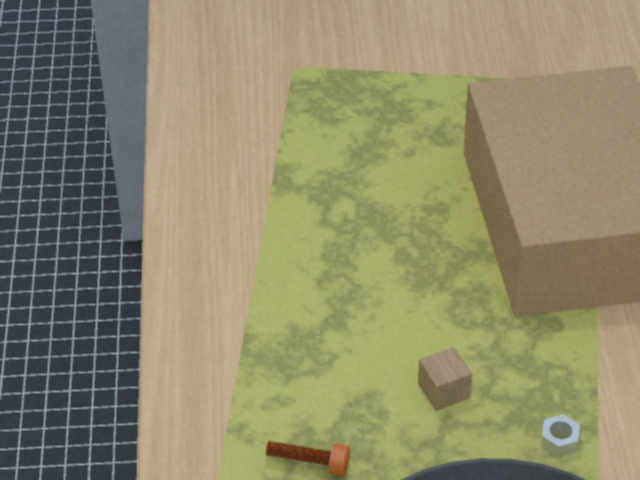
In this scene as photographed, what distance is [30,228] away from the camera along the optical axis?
2602 millimetres

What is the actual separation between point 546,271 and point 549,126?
135mm

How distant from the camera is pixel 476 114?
4.486 ft

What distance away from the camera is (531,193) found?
1.294 meters

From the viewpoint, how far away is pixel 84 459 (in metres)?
2.288

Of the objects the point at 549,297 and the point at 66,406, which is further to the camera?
the point at 66,406

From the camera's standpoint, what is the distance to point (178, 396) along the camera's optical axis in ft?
4.140

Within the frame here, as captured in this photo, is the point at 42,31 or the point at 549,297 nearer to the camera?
the point at 549,297

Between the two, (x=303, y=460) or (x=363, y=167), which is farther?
(x=363, y=167)

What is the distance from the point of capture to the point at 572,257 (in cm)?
127.2

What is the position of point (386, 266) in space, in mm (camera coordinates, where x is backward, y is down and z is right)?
(-1352, 21, 53)

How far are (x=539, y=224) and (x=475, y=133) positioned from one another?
0.139 metres

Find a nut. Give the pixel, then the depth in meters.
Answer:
(560, 427), 1.227 meters

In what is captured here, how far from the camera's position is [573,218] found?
1.275m

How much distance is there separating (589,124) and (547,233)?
13.1cm

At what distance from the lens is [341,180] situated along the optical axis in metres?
1.424

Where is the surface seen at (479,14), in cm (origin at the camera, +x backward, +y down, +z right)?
(-158.2, -21.2, 15.0)

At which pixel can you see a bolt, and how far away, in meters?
(313, 455), 1.202 meters

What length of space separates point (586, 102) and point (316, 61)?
282 millimetres
